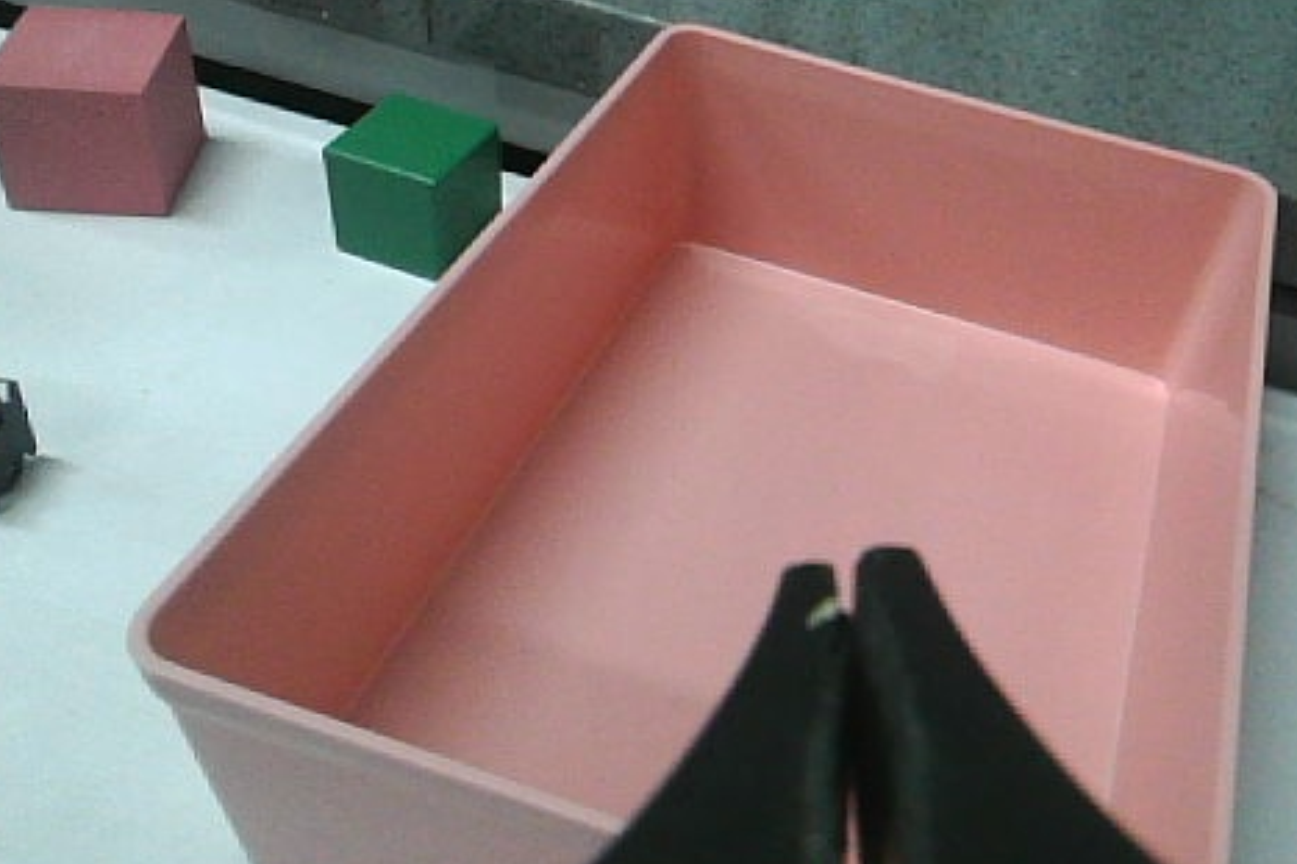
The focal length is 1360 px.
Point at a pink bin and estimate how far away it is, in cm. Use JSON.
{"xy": [1226, 487], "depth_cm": 39.9}
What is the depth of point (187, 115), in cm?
57.5
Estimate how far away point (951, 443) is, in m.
0.511
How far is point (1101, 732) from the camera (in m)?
0.423
